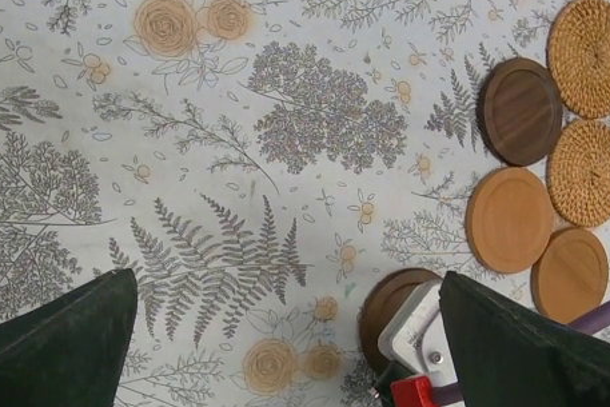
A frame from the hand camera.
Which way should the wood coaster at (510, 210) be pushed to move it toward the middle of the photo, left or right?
left
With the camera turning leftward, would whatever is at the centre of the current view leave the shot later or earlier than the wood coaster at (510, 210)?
later
